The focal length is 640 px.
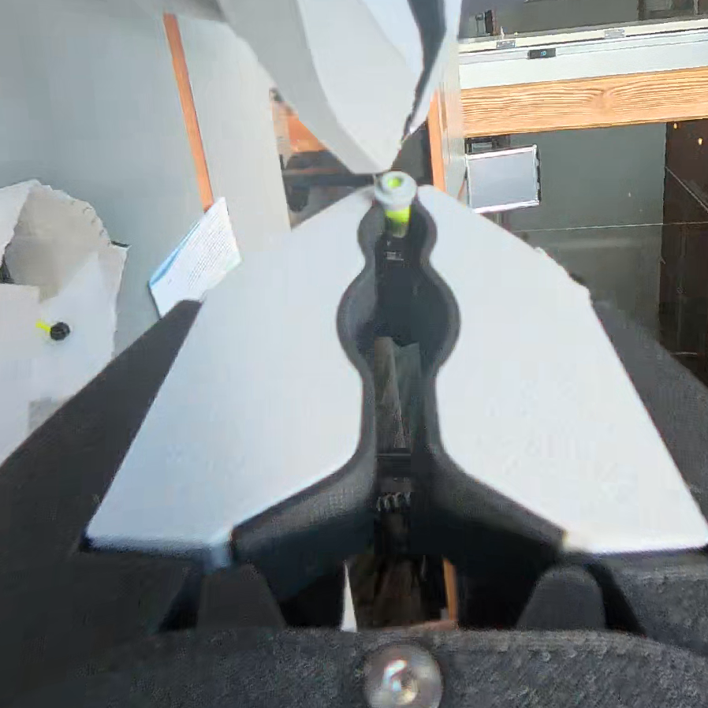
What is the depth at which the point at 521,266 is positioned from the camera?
100 mm

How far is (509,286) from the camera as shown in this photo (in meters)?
0.096

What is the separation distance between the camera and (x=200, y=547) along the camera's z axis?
0.068 meters

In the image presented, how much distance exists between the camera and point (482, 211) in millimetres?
2556

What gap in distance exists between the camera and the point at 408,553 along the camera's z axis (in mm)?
3550

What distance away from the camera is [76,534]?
7.0 centimetres

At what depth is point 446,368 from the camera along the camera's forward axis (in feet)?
0.276

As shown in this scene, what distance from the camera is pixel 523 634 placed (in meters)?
0.057
